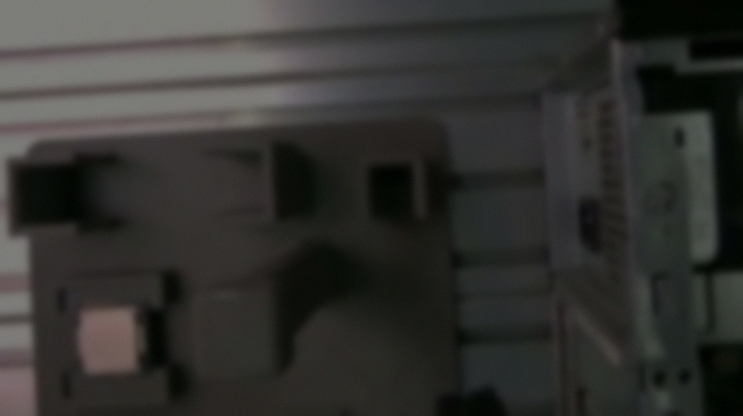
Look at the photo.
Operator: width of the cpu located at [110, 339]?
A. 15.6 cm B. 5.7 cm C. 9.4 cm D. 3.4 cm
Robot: D
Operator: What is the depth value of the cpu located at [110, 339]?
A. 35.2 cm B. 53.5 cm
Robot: A
